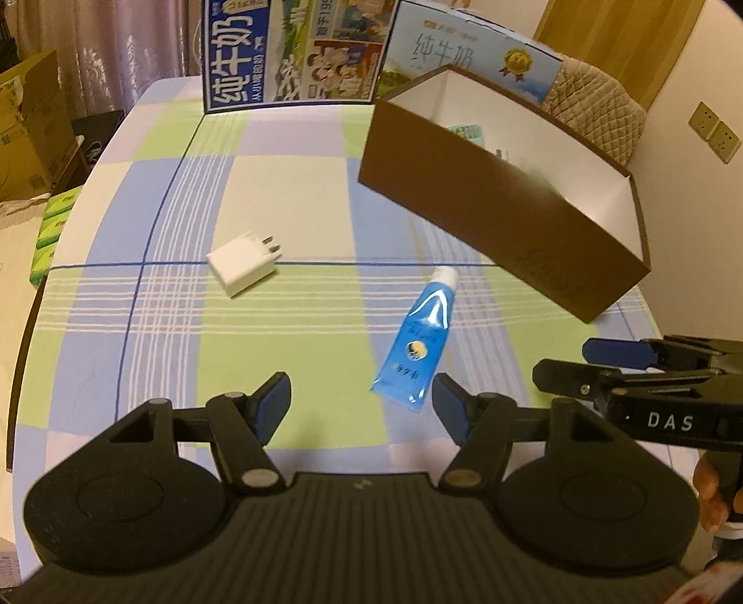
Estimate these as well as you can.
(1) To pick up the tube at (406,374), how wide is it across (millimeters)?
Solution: 41 millimeters
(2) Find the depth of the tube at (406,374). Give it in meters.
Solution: Looks like 0.28 meters.
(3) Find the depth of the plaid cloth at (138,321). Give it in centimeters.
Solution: 26 centimeters from the camera.
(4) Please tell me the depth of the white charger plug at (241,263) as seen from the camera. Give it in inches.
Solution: 11 inches.
